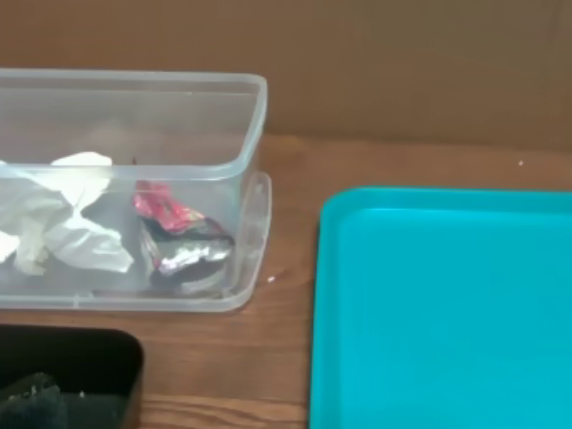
the teal tray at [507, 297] left-right relation to gripper: Right.
the teal tray offset from the fingertips along pointing direction: 24.4 cm.
